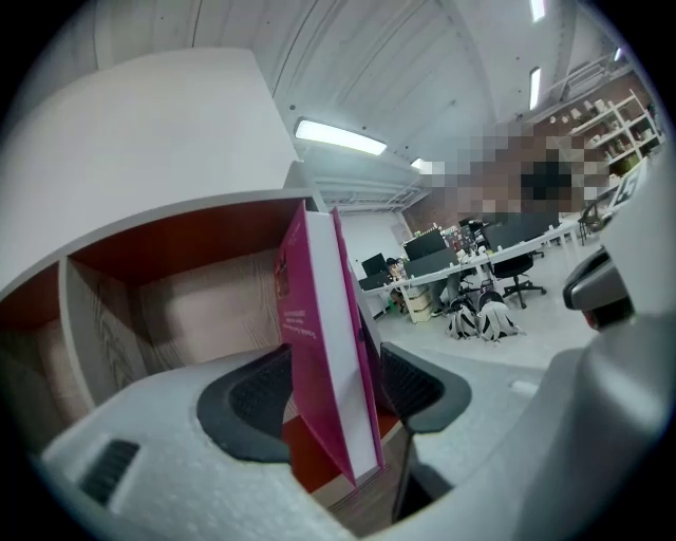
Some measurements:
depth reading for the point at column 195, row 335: 16.3cm
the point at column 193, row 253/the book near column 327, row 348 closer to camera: the book near column 327, row 348
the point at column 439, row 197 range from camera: 387.3cm
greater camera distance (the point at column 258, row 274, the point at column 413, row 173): the point at column 413, row 173
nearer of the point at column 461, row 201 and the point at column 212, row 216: the point at column 212, row 216
